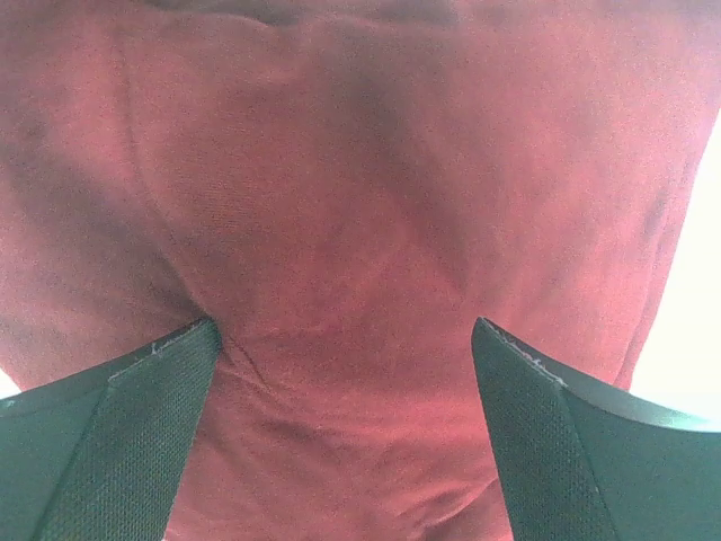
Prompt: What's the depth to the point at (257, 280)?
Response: 0.140 meters.

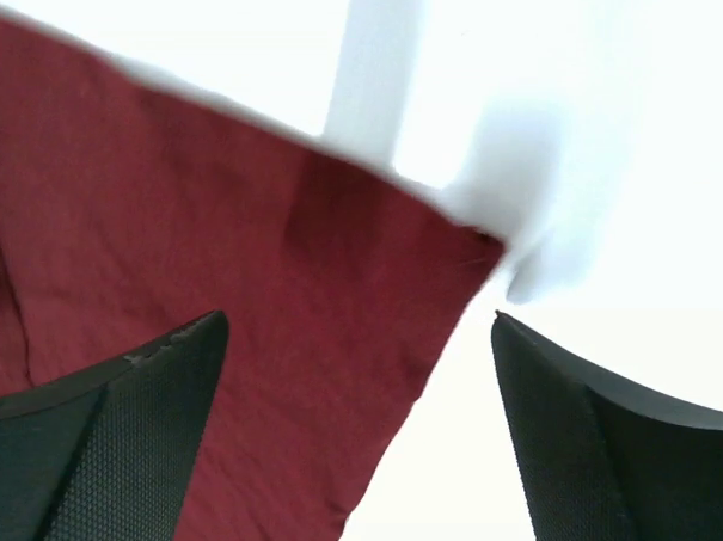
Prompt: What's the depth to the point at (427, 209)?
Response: 0.148 meters.

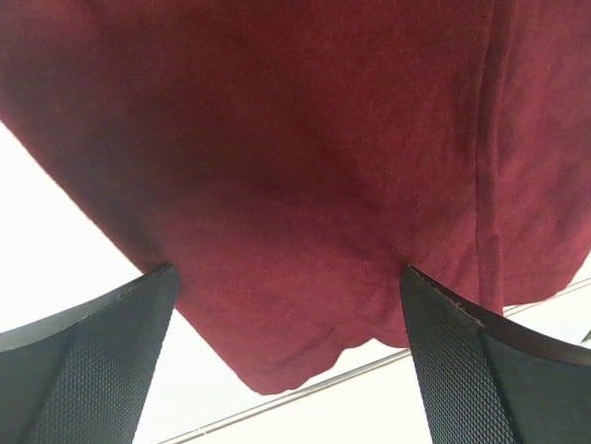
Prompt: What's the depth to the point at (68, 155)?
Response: 0.109 meters.

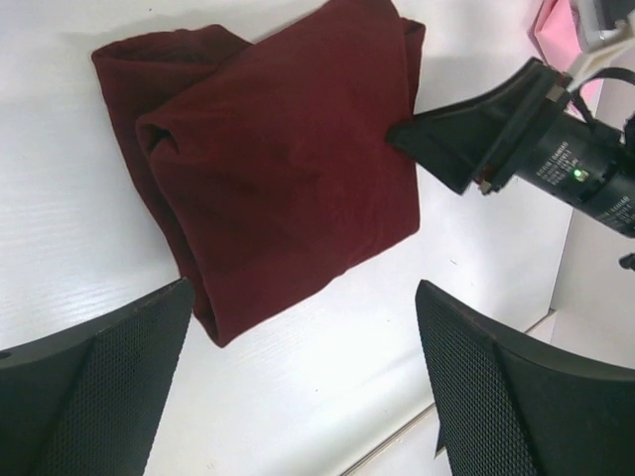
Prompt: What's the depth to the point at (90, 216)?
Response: 0.235 meters.

